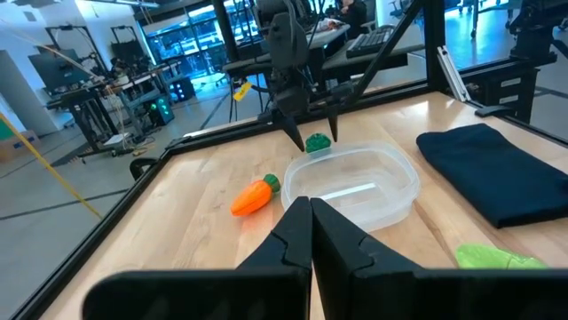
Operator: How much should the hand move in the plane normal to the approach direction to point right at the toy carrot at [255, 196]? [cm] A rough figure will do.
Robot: Shift 6 centimetres left and 14 centimetres down.
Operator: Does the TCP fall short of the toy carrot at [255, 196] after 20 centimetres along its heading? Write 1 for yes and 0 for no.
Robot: 1
